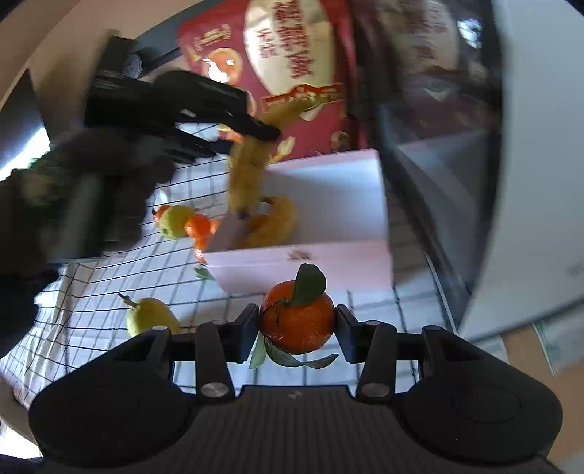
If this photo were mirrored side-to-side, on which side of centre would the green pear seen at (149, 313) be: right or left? right
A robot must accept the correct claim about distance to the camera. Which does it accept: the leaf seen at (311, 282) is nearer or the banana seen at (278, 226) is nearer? the leaf is nearer
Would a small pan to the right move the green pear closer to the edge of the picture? yes
